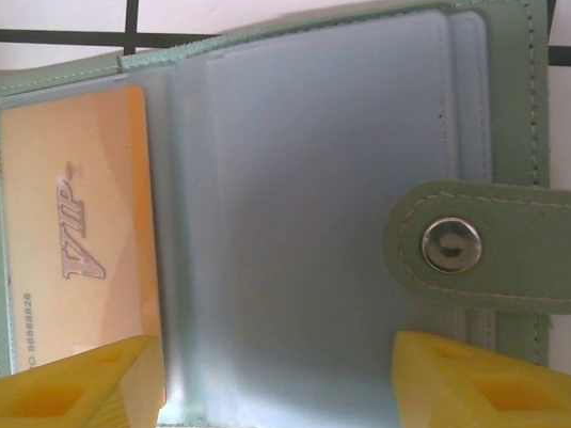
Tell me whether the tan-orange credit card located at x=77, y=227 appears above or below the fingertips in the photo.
above
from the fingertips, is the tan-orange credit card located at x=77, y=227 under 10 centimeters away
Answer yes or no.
yes
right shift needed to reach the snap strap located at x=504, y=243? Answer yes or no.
yes
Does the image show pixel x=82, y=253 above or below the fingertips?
above
